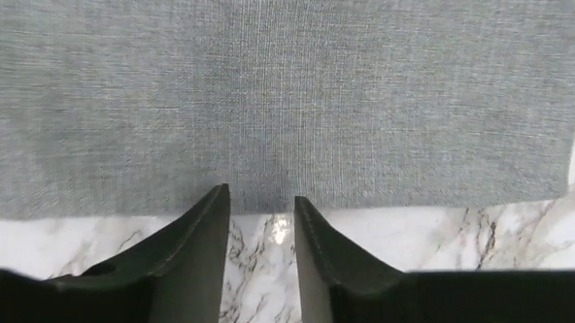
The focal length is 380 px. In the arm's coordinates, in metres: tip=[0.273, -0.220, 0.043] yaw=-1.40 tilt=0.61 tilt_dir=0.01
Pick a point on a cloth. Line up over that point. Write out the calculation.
Cloth: pixel (336, 62)
Where the gripper would land: (253, 180)
Offset right in the picture ≈ 0.037 m
Offset up in the picture ≈ 0.054 m
Picture right, in the arm's axes = (cos(yaw), sin(yaw)) = (cos(-1.40), sin(-1.40)) = (0.170, -0.985)
Picture up, in the arm's axes = (-sin(yaw), cos(yaw)) = (0.985, 0.170)
Move = offset right · picture right + offset up · picture up = 0.037 · (0.170, -0.985) + 0.054 · (0.985, 0.170) = (0.059, -0.027) m
Goal = tip + move = (0.273, -0.220) + (0.059, -0.027) = (0.332, -0.247) m
Distance to move = √(0.059² + (-0.027)²) = 0.065 m
Lined up already (within 0.02 m)? 0.065 ≥ 0.02, so no
